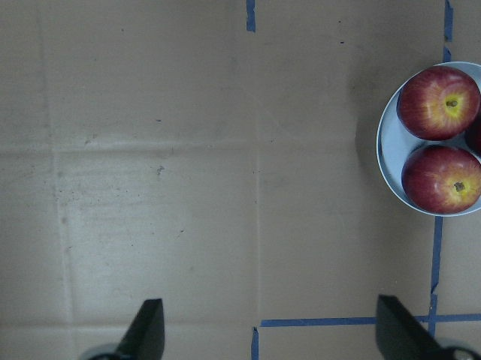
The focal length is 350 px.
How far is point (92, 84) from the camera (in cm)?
42.3
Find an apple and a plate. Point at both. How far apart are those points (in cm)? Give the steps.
Apple: pixel (440, 99), depth ~ 35.9 cm
Plate: pixel (394, 142), depth ~ 42.7 cm
Difference in the image plane ~ 4.1 cm
Depth difference = 42.7 - 35.9 = 6.8 cm
Total distance = sqrt(difference in the image plane**2 + depth difference**2) = sqrt(4.1**2 + 6.8**2) = 7.9 cm
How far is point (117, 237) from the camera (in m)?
0.45
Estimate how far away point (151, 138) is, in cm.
43.3
